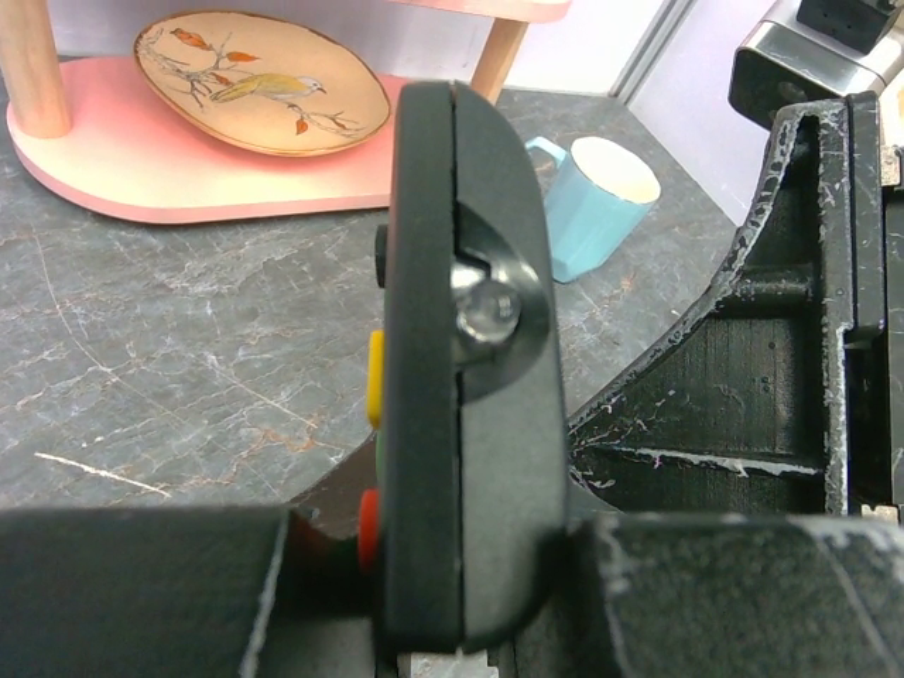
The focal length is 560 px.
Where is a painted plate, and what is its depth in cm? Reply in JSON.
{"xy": [262, 85], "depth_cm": 47.1}
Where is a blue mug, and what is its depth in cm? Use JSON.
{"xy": [601, 198], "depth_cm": 42.9}
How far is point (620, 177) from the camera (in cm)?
44.9
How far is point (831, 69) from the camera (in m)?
0.16
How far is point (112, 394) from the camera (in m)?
0.31
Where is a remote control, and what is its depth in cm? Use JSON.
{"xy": [459, 353], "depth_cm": 5.0}
